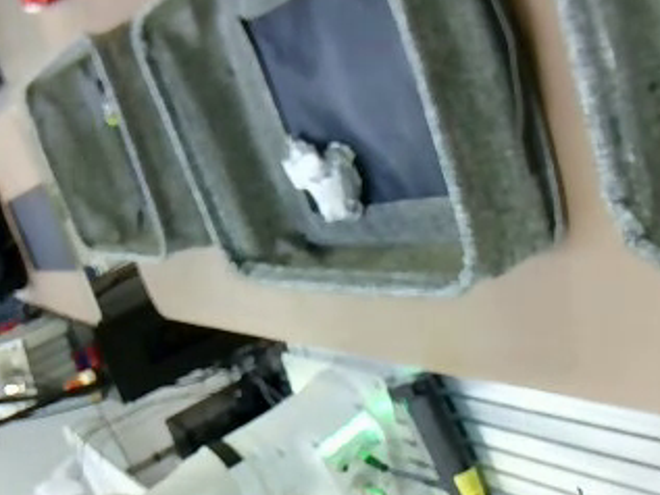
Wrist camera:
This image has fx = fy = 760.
**Question:** Depth ordering question: the point at 309,481 in front of the wad at 323,175 relative to the camera? True or false?
**Answer:** false

**Question:** camera to the point at 623,491 distance pls
**Answer:** about 626 millimeters

**Question:** Work out how far the point at 296,469 is from the camera's viewpoint.
**Answer:** about 895 millimeters

**Question:** What is the direct line distance between the wad at 323,175 and the point at 623,491?
**Answer:** about 390 millimeters

